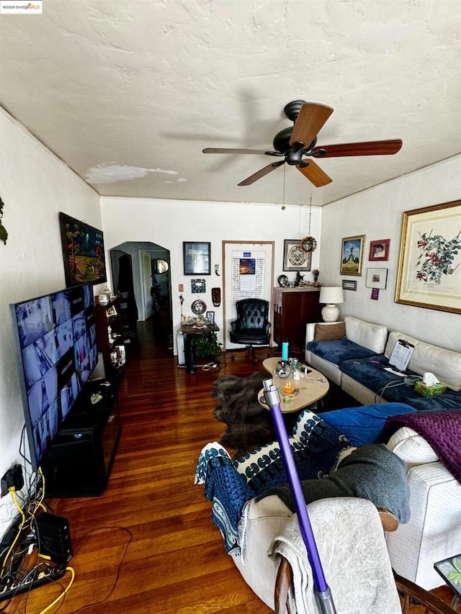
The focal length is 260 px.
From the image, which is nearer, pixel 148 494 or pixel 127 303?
pixel 148 494

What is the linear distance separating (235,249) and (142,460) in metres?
3.42

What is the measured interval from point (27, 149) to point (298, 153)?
2.01m

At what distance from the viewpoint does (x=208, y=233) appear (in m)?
4.37

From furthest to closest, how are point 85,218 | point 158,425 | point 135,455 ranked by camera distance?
point 85,218, point 158,425, point 135,455

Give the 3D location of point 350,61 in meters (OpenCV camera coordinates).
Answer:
(0.63, -1.28, 1.34)

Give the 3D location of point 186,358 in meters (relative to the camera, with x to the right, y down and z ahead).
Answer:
(-0.68, 0.80, 3.95)

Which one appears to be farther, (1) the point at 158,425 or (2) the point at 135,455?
(1) the point at 158,425

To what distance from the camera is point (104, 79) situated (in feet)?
4.78

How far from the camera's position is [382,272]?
11.4ft

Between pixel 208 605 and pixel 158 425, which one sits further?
pixel 158 425

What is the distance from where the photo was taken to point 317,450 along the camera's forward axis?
161 centimetres

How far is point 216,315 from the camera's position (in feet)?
15.2

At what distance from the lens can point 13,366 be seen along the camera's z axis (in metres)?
1.64

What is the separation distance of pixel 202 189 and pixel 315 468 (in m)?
3.47

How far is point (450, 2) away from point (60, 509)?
3.37 m

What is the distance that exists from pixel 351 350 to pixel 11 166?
3.77 m

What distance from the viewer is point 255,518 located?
95cm

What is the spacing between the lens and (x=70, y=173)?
2789mm

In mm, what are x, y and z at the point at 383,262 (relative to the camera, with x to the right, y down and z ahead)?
(2069, -604, 3467)

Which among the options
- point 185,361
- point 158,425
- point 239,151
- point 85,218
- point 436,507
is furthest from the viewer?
point 185,361

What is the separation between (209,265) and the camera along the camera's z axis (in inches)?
175

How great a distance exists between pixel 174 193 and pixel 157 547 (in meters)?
3.89
